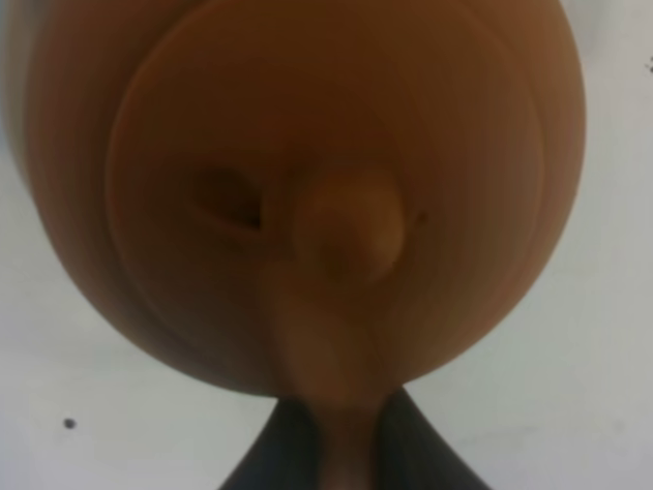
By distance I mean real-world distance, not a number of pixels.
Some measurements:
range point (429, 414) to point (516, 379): 29 mm.
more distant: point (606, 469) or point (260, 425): Point (606, 469).
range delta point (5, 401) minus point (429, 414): -26 mm.
